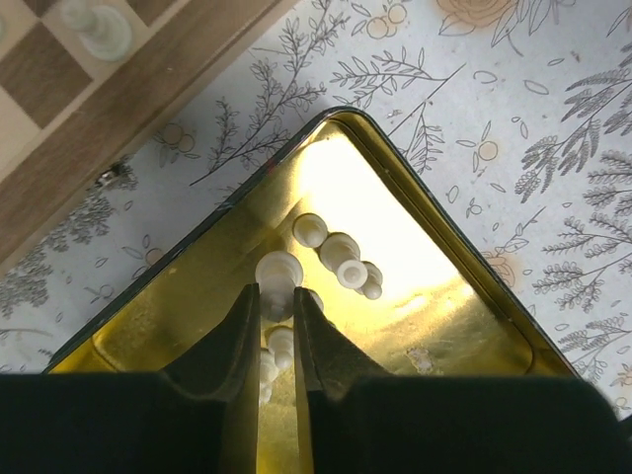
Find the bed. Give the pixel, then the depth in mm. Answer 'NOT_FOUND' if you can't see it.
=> NOT_FOUND
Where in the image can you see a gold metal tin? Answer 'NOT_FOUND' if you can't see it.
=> (443, 301)
